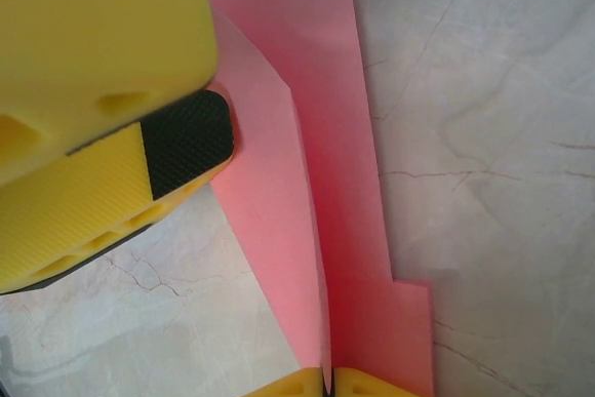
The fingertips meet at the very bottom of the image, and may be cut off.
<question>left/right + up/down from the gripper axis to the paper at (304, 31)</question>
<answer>0.6 cm left and 7.4 cm up</answer>
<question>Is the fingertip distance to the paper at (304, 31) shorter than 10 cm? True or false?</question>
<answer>true</answer>
